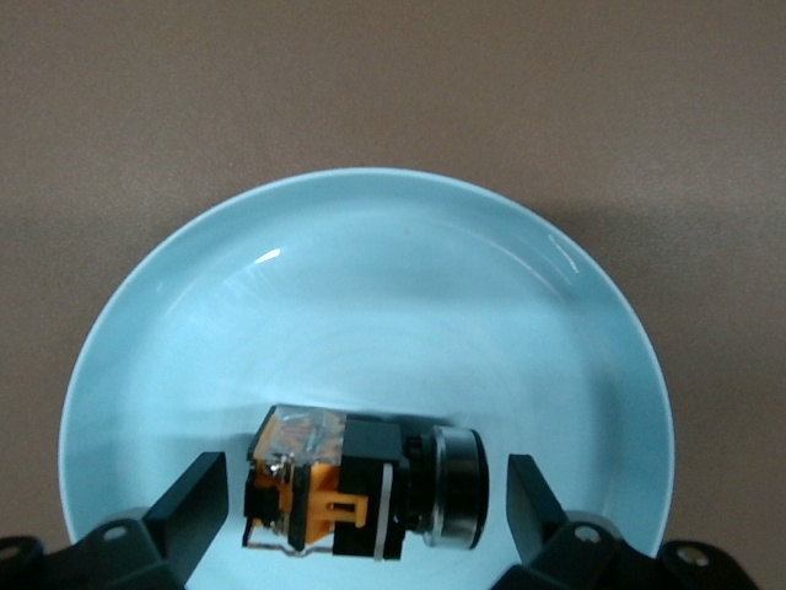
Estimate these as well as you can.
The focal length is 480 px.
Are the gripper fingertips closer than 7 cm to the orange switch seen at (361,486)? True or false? true
